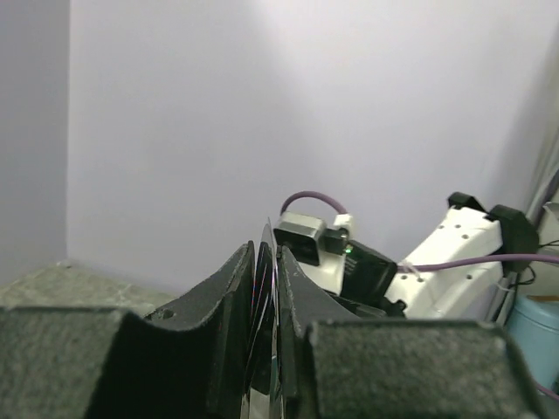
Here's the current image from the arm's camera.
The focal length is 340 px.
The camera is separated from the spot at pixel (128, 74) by 74cm.
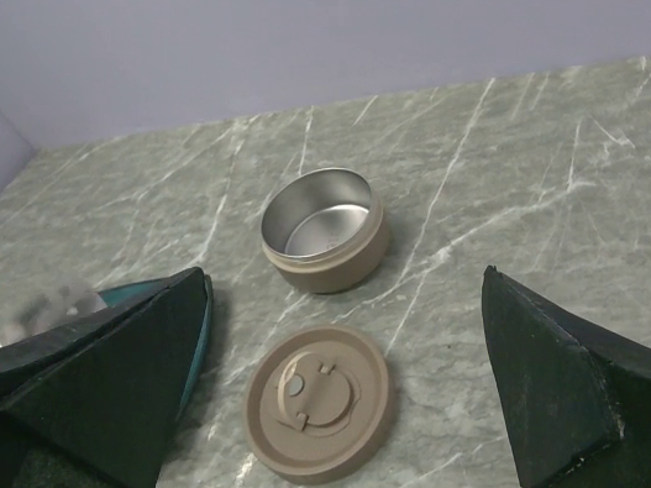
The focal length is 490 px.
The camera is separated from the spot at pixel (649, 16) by 48cm.
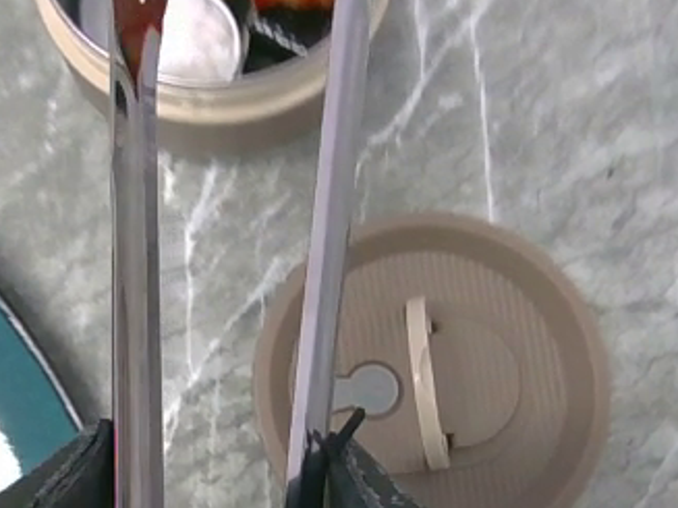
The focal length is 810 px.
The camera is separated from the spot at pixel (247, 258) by 29cm.
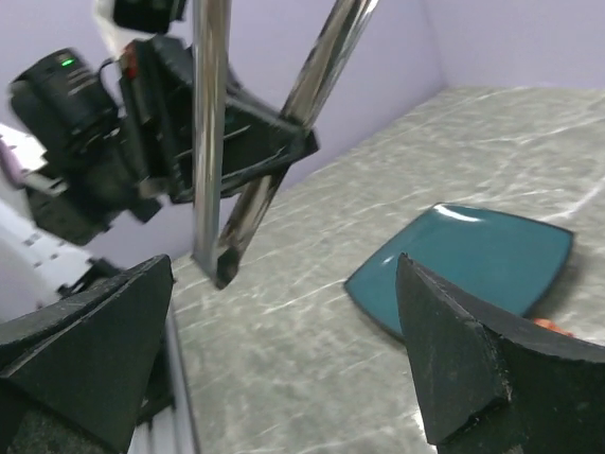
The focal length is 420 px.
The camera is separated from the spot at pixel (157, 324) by 14cm.
